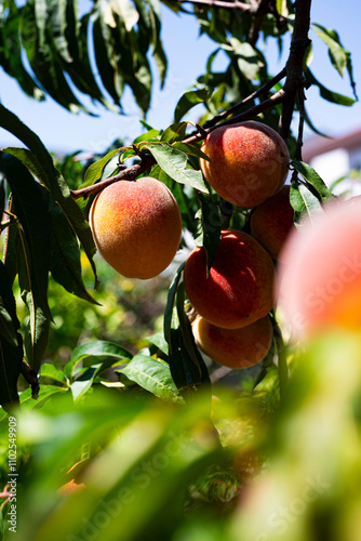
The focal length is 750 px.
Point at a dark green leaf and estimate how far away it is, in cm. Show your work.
Location: (66, 256)
Opposite edges: (54, 207), (79, 298)
Size in pixels = sqrt((79 - 54)^2 + (298 - 207)^2) = 94 px
Physical size: about 6.5 cm
Distance from the camera = focal length * physical size / size in pixels = 750 * 6.5 / 94 = 51.9 cm
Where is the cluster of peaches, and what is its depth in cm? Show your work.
Location: (239, 253)
Opposite edges: (206, 136), (224, 364)
Size in pixels = sqrt((224 - 206)^2 + (364 - 136)^2) = 229 px
Physical size: about 17.6 cm
Distance from the camera = focal length * physical size / size in pixels = 750 * 17.6 / 229 = 57.6 cm
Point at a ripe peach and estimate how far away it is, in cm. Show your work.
Location: (136, 226)
Opposite edges: (126, 181), (147, 277)
Size in pixels = sqrt((147 - 126)^2 + (277 - 181)^2) = 98 px
Physical size: about 7.4 cm
Distance from the camera = focal length * physical size / size in pixels = 750 * 7.4 / 98 = 56.6 cm
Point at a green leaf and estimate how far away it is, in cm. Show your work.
Location: (185, 351)
Opposite edges: (178, 286), (191, 392)
Size in pixels = sqrt((191 - 178)^2 + (392 - 286)^2) = 107 px
Physical size: about 8.6 cm
Distance from the camera = focal length * physical size / size in pixels = 750 * 8.6 / 107 = 60.3 cm
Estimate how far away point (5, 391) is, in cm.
49.7
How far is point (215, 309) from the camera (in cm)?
58.5
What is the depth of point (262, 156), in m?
0.566
